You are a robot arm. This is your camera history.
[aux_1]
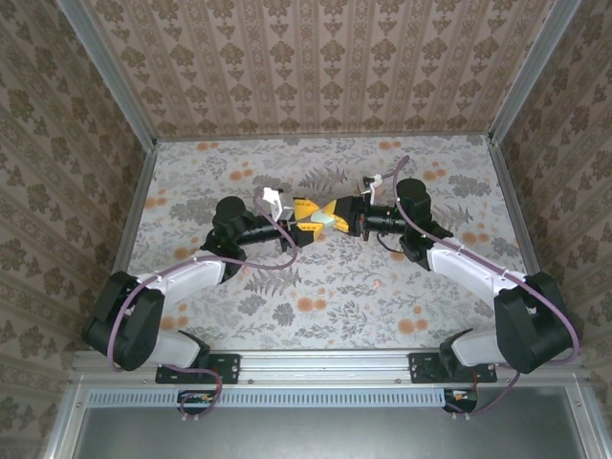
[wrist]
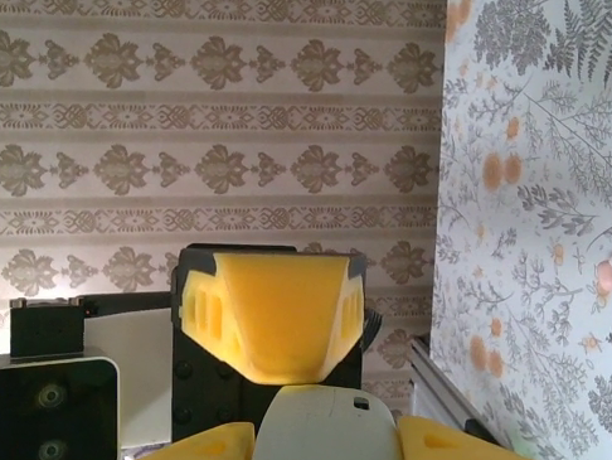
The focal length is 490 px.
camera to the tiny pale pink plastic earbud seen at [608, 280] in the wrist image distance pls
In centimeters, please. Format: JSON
{"answer_cm": 33.4}
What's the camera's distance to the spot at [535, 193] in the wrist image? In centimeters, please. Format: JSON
{"answer_cm": 43.6}
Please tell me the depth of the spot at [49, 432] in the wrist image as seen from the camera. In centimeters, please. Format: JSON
{"answer_cm": 15.4}
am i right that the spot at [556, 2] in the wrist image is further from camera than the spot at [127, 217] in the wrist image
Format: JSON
{"answer": false}
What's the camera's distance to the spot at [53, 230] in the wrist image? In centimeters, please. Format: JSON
{"answer_cm": 68.4}
